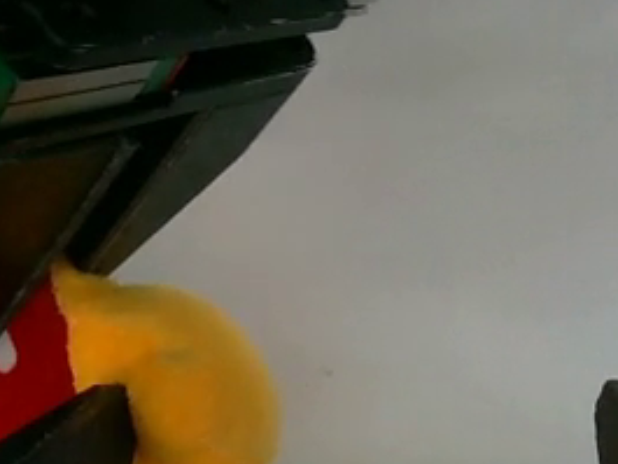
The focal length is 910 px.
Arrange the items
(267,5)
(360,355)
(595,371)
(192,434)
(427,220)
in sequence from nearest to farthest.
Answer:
(267,5), (192,434), (595,371), (427,220), (360,355)

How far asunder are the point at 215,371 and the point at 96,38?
6.5 cm

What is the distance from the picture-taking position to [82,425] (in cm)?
12.5

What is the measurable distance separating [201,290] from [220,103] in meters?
0.297

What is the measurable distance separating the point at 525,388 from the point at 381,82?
0.126 meters

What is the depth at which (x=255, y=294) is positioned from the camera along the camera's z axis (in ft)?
1.294

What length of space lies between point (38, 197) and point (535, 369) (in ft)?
0.831

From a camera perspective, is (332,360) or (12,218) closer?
(12,218)

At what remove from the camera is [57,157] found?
0.355 feet

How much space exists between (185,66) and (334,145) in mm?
250

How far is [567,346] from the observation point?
0.324 m

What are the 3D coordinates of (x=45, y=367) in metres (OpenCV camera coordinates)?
(-0.044, 0.023, 0.154)

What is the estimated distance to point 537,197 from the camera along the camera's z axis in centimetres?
31.9

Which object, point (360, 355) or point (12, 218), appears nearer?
point (12, 218)

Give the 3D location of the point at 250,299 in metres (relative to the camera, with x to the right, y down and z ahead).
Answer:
(-0.025, 0.030, 0.396)

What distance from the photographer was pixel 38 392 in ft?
0.508

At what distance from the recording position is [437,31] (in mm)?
327

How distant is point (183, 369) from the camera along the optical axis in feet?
0.464

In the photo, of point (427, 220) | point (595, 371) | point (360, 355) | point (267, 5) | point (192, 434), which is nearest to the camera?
point (267, 5)

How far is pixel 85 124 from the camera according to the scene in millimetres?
102

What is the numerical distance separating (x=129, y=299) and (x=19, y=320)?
0.78 inches

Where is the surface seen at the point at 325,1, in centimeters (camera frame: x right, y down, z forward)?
(0.2, -2.9, 11.8)

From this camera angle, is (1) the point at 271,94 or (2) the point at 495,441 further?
(2) the point at 495,441
